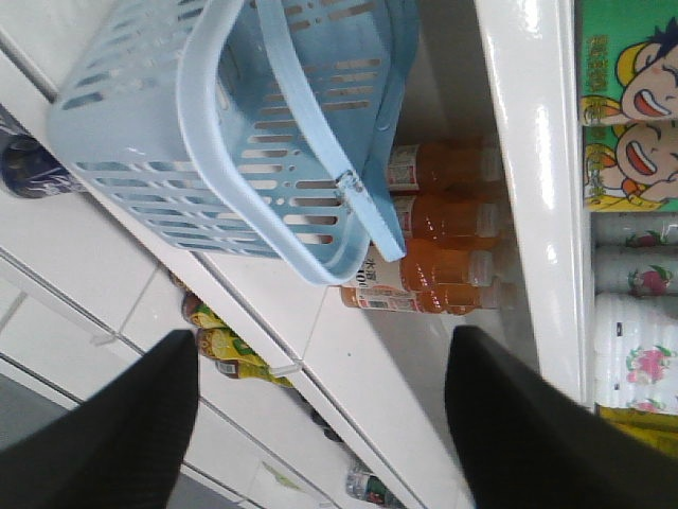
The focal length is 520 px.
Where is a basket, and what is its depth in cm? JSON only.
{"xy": [234, 121], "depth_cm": 48.5}
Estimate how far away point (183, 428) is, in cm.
10.8
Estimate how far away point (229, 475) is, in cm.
140.2
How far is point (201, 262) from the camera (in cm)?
49.5
